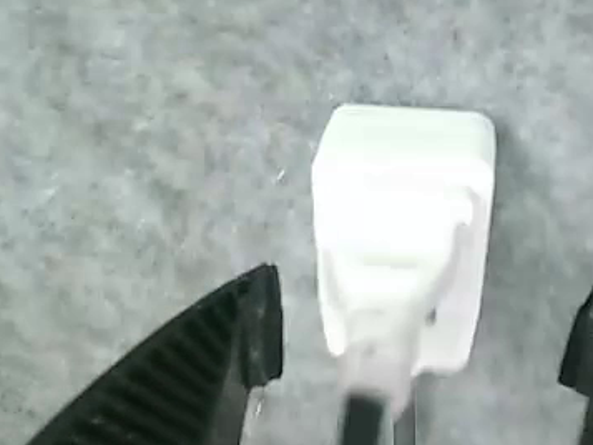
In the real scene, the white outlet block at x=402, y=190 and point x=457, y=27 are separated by 3.0 centimetres, point to point.
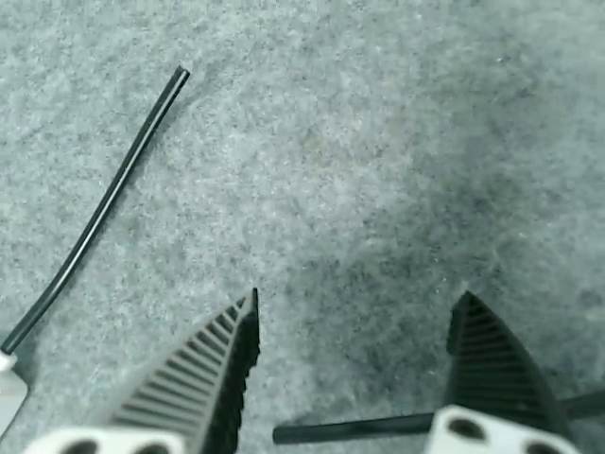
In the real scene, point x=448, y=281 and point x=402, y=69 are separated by 7.6 centimetres, point to point.
